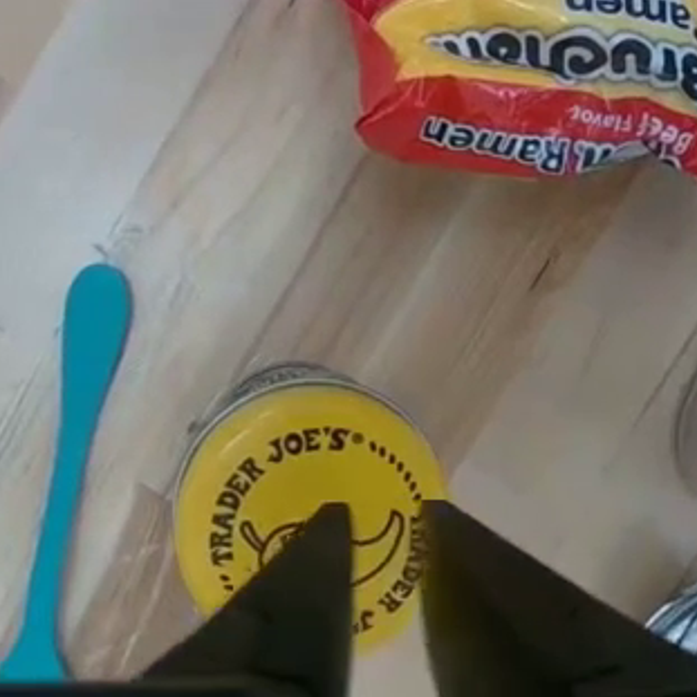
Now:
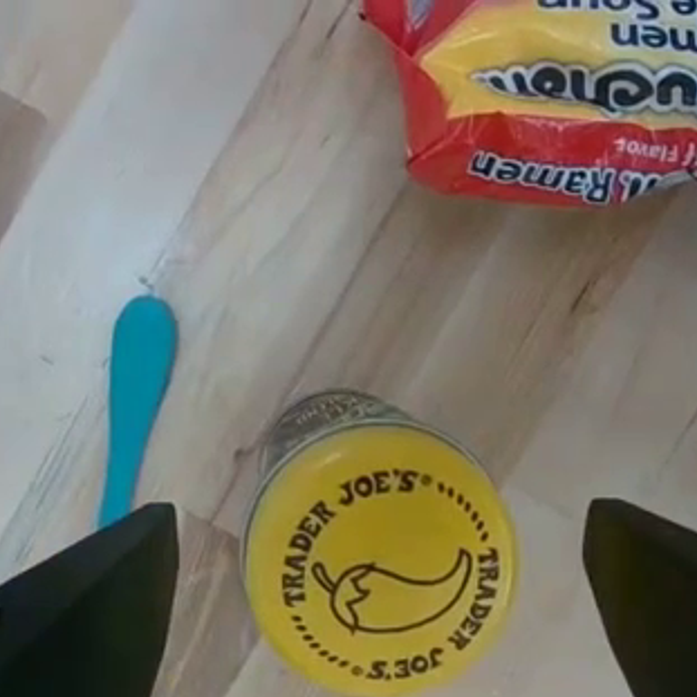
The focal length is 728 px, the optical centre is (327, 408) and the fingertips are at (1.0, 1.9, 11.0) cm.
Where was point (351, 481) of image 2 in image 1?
[280, 438]
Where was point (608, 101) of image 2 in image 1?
[563, 69]
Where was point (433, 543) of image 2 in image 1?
[364, 503]
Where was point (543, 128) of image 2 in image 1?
[496, 94]
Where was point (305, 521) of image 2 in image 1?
[234, 478]
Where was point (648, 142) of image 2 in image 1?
[603, 111]
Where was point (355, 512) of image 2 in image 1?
[284, 469]
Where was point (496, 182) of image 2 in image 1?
[448, 149]
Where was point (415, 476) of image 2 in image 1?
[346, 434]
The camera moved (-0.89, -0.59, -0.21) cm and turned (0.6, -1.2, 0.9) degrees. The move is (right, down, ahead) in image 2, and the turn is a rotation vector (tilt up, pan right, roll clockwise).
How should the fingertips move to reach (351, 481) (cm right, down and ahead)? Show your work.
Same point in image 1: (280, 438)
Lens distortion: small
Without the rotation = (280, 438) rotated by (-0.6, 1.2, -0.9) degrees = (296, 446)
Disparity in x = 296 − 351 = -55 px
Pixels from centre = 296 − 327 = -31 px
Depth = (focal length × move right − pixels from centre × move ahead) ÷ disparity = (728 × (-0.89) − (-31) × (-0.21)) ÷ (-55) = (-647.92 − 6.51) ÷ (-55) = -654.43 ÷ (-55) = 11.9 cm
Right of the camera = (x − centre x) × depth ÷ focal length = (351 − 327) × 11.9 ÷ 728 = 0.4 cm
Down from the camera = (y − centre y) × depth ÷ focal length = (481 − 408) × 11.9 ÷ 728 = 1.2 cm
From the fingertips = (right, down, depth) − fingertips = (0.4, 1.2, 11.9) − (1.0, 1.9, 11.0) = (-0.6, -0.7, 0.9) cm
Between the fingers? maybe
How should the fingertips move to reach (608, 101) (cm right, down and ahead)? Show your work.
Same point in image 1: (563, 69)
Lens distortion: small
Without the rotation = (563, 69) rotated by (-0.6, 1.2, -0.9) degrees = (573, 72)
Disparity in x = 573 − 608 = -35 px
Pixels from centre = 573 − 327 = 246 px
Depth = (focal length × move right − pixels from centre × move ahead) ÷ disparity = (728 × (-0.89) − 246 × (-0.21)) ÷ (-35) = (-647.92 − (-51.66)) ÷ (-35) = -596.26 ÷ (-35) = 17.0 cm
Right of the camera = (x − centre x) × depth ÷ focal length = (608 − 327) × 17.0 ÷ 728 = 6.6 cm
Down from the camera = (y − centre y) × depth ÷ focal length = (101 − 408) × 17.0 ÷ 728 = -7.2 cm
From the fingertips = (right, down, depth) − fingertips = (6.6, -7.2, 17.0) − (1.0, 1.9, 11.0) = (5.6, -9.1, 6.0) cm
Between the fingers? no
